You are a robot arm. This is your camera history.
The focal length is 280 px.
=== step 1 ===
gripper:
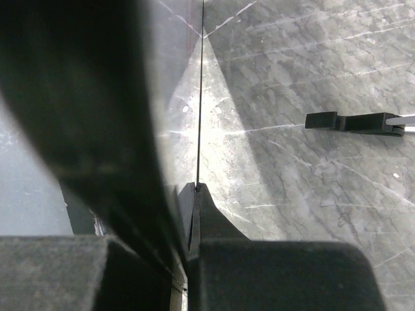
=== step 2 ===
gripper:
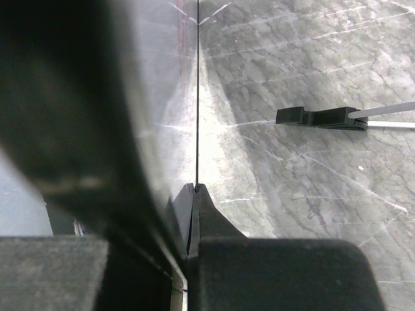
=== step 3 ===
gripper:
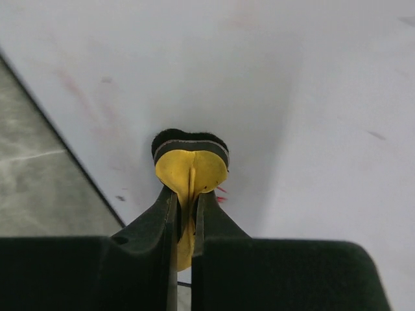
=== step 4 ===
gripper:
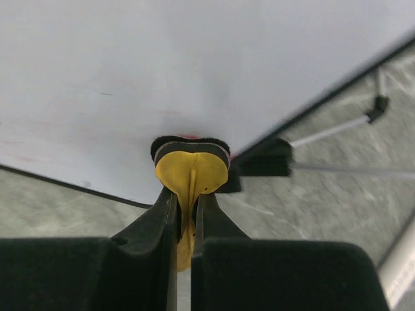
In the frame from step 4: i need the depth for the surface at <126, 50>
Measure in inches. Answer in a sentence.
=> The surface at <126, 50> has a depth from the camera of 4.3in.
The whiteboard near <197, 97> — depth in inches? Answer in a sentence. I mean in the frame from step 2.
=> Looking through the camera, the whiteboard near <197, 97> is about 12.2in away.
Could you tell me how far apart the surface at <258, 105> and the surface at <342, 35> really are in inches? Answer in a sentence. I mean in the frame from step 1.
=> The straight-line distance between the surface at <258, 105> and the surface at <342, 35> is 3.8in.
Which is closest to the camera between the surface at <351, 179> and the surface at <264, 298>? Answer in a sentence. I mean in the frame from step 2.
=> Checking the surface at <351, 179> against the surface at <264, 298>, the one with less depth is the surface at <264, 298>.
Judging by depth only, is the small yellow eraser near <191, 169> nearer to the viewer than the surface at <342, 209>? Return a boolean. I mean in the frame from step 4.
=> True
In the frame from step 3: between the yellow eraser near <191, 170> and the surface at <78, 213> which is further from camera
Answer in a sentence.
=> Of the pair the yellow eraser near <191, 170> and the surface at <78, 213>, the one farther out is the surface at <78, 213>.
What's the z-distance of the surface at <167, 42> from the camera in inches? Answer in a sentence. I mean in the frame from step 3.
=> From the lens, the surface at <167, 42> is about 4.2in away.
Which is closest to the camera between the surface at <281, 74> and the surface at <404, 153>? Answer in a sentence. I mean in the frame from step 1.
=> Comparing the surface at <281, 74> with the surface at <404, 153>, the nearer to the camera is the surface at <404, 153>.
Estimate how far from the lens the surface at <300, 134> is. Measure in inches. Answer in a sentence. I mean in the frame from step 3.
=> The distance between the lens and the surface at <300, 134> is 4.8in.
